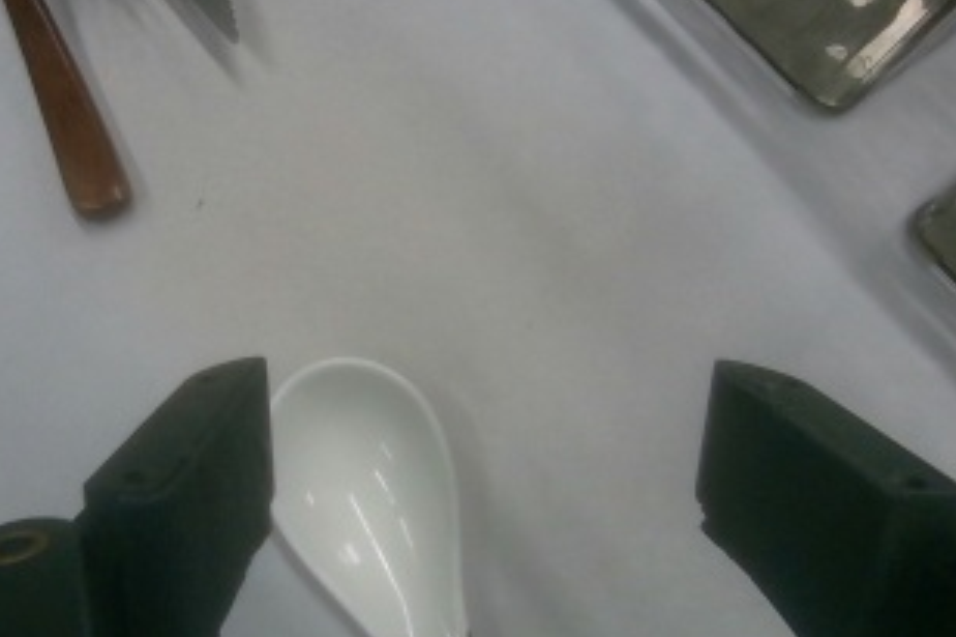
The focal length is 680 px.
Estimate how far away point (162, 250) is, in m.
0.18
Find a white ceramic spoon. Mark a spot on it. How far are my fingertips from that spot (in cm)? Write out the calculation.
Where the fingertips would meet: pixel (477, 394), depth ≈ 11.2 cm
White ceramic spoon: pixel (364, 511), depth ≈ 15.3 cm
Ahead = object depth - fingertip depth = 15.3 - 11.2 = 4.1 cm
Right of the fingertips ≈ -2.2 cm
Down from the fingertips ≈ 2.9 cm
Distance = √(ahead² + right² + down²) = √(4.1² + (-2.2)² + 2.9²) = 5.5 cm
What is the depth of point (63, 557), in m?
0.06
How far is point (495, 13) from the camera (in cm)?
20.9
